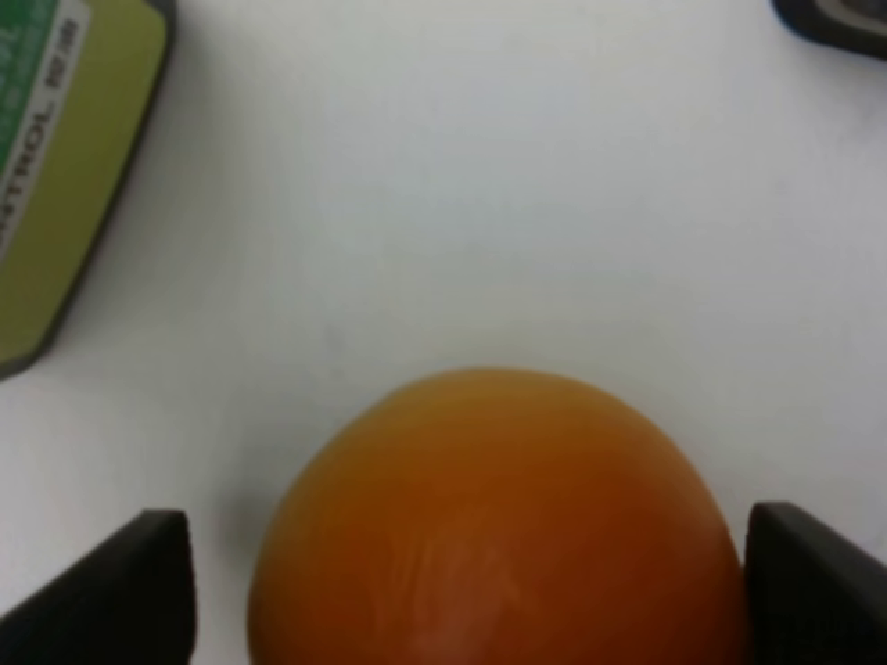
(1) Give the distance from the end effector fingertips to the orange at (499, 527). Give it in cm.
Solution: 3.0 cm
